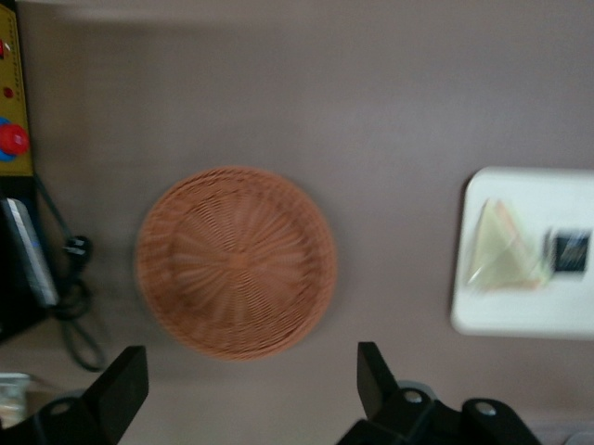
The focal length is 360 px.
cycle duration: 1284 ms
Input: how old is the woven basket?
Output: Can't tell from the photo.
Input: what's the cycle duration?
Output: The cycle duration is 1284 ms.
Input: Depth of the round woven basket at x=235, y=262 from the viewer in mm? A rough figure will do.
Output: The depth of the round woven basket at x=235, y=262 is 571 mm.
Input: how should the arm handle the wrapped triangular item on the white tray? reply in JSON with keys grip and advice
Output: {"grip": "gentle", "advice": "Looks soft, so close slowly with low force and avoid crushing it or tearing the wrapper."}
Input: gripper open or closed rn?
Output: The gripper is open, with its fingers spread apart.
